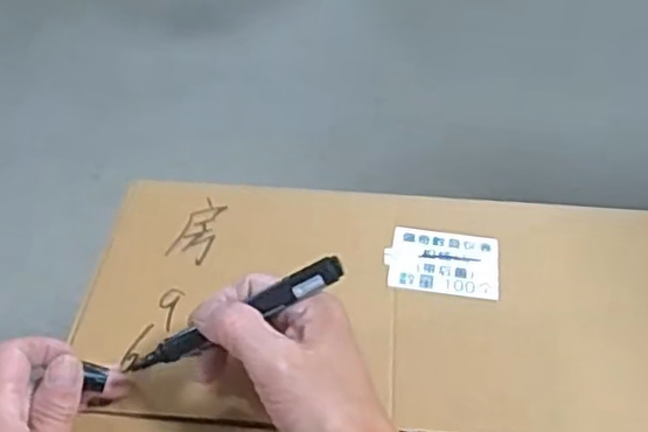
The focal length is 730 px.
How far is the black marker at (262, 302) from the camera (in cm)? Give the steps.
Edges: (128, 371), (340, 261)
Real size across the view ~ 13.6 cm
Size in pixels = sqrt((340 - 128)**2 + (371 - 261)**2) = 239 px
Distance from the camera = focal length * real size / size in pixels = 730 * 13.6 / 239 = 41.5 cm
